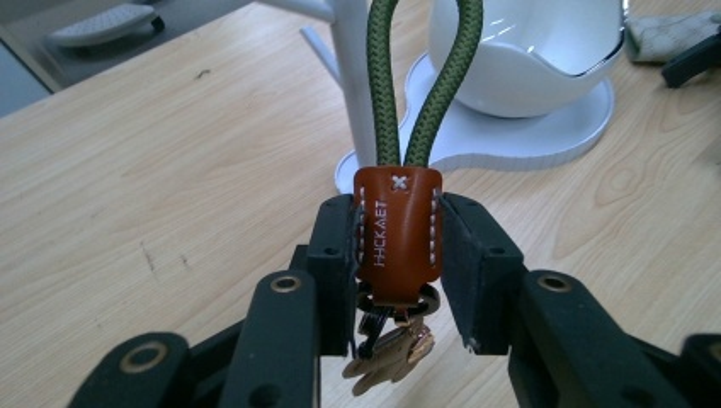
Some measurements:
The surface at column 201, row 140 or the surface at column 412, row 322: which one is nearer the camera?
surface at column 412, row 322
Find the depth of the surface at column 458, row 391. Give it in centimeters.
19.5
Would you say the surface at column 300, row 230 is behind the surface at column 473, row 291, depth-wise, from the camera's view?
Yep.
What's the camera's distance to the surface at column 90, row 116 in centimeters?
37.3
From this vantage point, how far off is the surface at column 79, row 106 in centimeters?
38.6
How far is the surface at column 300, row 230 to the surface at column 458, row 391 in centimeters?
14.4
